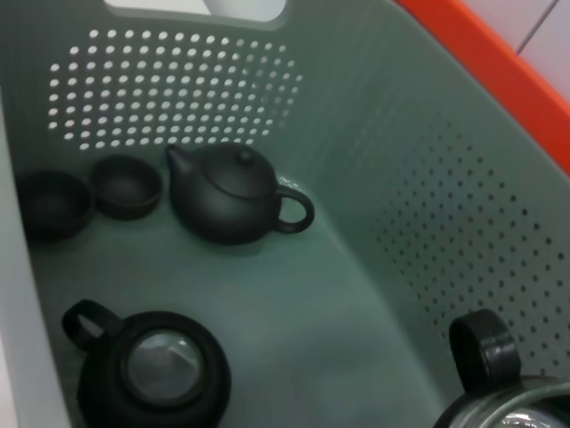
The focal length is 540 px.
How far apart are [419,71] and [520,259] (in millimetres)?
129

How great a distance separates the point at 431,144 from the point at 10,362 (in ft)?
0.89

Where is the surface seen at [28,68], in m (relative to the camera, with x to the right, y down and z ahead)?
(-0.141, -0.080, 0.293)

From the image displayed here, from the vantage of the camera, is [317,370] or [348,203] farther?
[348,203]

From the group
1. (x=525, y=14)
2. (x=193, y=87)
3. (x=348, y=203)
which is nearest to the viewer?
(x=525, y=14)

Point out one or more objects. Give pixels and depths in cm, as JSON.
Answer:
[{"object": "dark clay teapot", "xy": [233, 193], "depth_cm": 35.2}, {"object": "black lidded pot", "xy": [156, 375], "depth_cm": 27.6}]

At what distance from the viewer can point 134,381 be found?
0.27 metres

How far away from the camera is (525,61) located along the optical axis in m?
0.29

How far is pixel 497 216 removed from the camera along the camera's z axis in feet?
1.01

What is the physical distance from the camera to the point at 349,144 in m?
0.40

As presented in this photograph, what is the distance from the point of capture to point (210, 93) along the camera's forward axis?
1.200 feet

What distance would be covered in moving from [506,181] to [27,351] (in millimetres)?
253

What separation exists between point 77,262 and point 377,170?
208 mm

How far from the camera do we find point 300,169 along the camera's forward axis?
43.7 centimetres

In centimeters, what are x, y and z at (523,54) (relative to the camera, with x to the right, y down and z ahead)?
(13.1, -9.1, 30.6)

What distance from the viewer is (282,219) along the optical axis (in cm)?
41.5

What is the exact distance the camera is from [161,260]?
0.36 meters

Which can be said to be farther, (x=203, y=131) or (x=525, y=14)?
(x=203, y=131)
